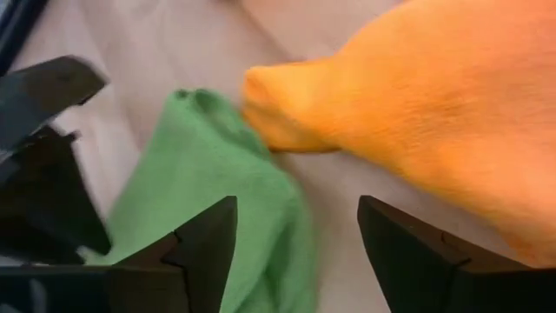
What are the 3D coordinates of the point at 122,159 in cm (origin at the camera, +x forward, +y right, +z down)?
(24.5, -13.4, 0.1)

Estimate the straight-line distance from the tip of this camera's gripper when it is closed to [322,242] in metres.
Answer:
0.045

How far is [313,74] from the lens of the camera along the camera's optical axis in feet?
0.453

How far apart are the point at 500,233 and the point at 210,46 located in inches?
8.23

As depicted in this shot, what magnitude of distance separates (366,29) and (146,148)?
18.4 cm

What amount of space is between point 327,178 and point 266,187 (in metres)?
0.035

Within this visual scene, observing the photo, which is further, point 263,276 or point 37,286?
point 263,276

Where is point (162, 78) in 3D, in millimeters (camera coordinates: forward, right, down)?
(238, -96, -67)

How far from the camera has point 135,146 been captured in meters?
0.240

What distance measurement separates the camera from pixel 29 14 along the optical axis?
41.1 centimetres

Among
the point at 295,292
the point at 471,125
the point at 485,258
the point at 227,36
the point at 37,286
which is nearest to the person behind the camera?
the point at 37,286

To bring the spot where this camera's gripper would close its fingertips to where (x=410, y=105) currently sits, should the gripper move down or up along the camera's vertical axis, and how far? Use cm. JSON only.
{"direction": "up", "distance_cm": 3.9}

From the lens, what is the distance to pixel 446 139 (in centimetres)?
10.2

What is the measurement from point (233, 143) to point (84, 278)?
5.68 inches

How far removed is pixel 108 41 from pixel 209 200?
235 mm

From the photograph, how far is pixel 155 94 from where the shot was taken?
240 millimetres

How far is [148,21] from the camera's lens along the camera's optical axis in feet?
0.871

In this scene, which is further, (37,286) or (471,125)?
(471,125)

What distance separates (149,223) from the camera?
210 millimetres

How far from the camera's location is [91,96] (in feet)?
0.469

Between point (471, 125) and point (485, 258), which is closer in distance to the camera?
point (485, 258)

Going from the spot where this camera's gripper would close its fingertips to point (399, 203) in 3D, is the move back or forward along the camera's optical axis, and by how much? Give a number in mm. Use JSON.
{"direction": "forward", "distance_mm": 21}

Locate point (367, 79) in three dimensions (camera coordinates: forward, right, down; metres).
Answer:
(0.120, 0.039, -0.034)

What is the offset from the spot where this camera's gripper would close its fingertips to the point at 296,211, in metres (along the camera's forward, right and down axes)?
(0.041, 0.000, 0.010)

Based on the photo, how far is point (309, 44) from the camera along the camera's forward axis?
0.562 ft

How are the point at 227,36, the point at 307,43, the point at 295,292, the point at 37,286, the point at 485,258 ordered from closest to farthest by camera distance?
the point at 37,286 → the point at 485,258 → the point at 295,292 → the point at 307,43 → the point at 227,36

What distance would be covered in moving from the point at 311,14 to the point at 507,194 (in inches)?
5.60
